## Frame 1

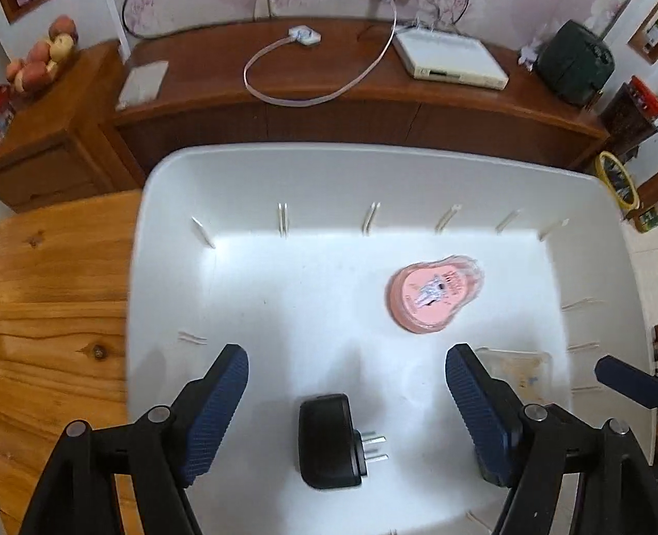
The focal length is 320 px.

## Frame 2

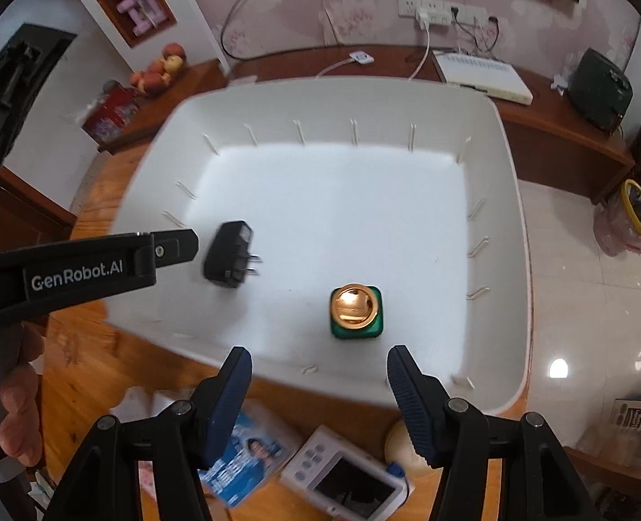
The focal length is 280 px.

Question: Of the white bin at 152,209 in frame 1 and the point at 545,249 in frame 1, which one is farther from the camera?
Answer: The point at 545,249 in frame 1.

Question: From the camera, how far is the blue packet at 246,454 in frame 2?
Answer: About 15.8 cm.

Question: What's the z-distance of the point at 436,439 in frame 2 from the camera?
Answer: About 6.2 cm.

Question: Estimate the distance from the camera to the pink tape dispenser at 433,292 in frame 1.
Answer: About 19.8 cm.

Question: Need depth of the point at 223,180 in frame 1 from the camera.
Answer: About 16.0 cm.

